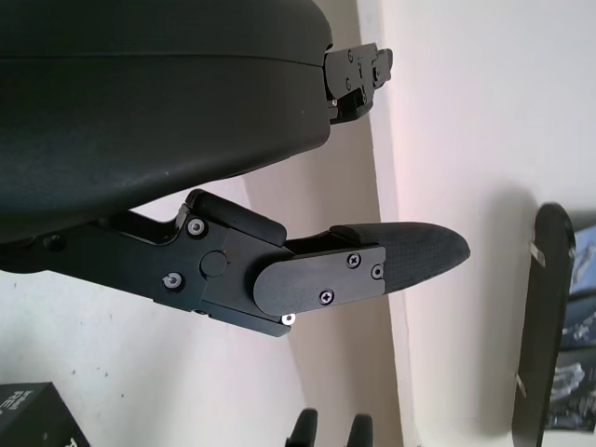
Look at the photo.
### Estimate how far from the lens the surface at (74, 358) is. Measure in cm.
19.6 cm

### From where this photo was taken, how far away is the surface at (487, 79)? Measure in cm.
32.8 cm

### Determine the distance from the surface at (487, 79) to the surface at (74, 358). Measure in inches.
15.0 in

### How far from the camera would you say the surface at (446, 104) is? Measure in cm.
34.6 cm

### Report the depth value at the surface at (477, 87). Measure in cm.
33.3 cm

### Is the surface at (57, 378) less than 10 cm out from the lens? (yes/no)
no

